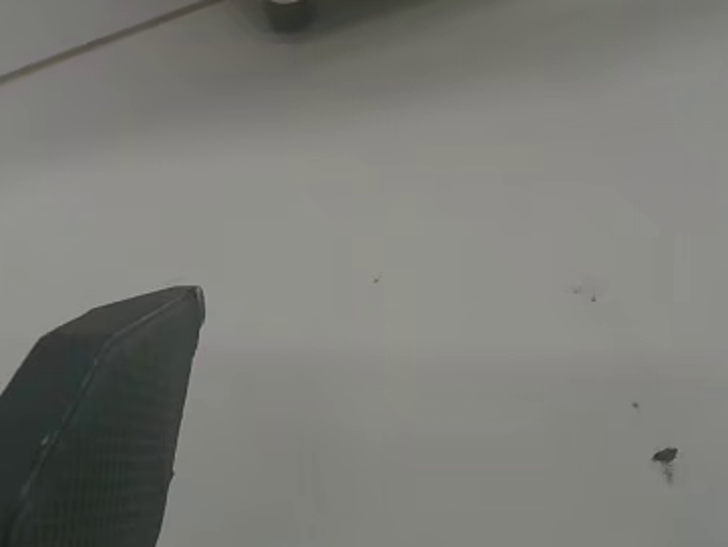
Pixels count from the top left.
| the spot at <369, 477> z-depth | 5 inches |
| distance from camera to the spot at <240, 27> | 11 inches |
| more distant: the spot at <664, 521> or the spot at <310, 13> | the spot at <310, 13> |
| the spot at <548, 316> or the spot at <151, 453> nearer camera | the spot at <151, 453> |
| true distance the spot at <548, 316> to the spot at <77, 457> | 4 inches |
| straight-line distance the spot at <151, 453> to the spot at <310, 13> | 8 inches |
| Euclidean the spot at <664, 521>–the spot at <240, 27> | 8 inches |
